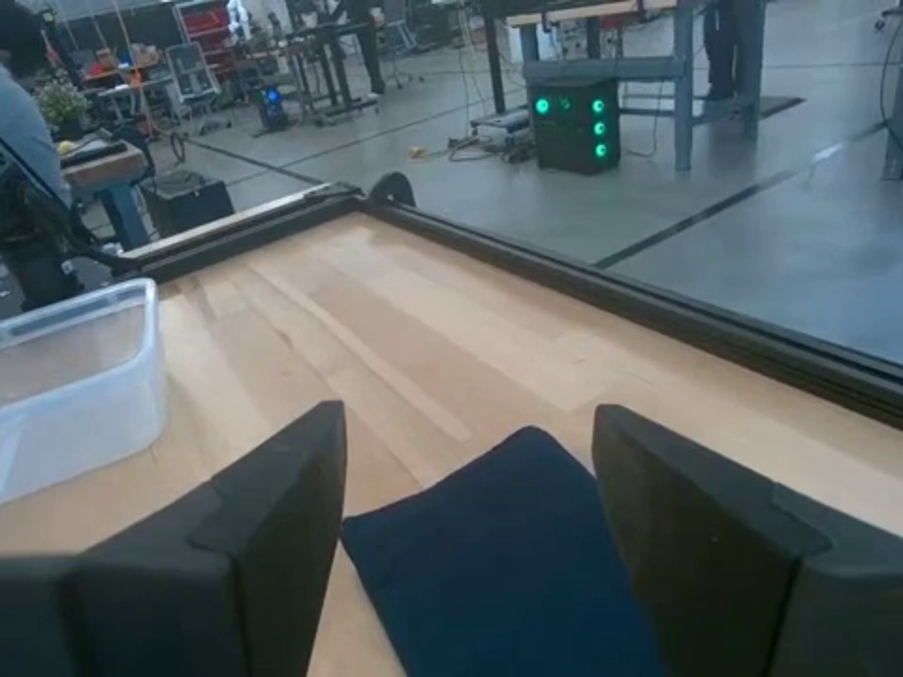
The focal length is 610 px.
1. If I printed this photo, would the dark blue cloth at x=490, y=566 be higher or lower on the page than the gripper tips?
lower
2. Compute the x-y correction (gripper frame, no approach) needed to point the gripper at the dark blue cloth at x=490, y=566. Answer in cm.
right 1.6, then down 11.4
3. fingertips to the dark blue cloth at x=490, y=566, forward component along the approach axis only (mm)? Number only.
97
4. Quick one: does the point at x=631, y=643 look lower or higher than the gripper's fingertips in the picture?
lower
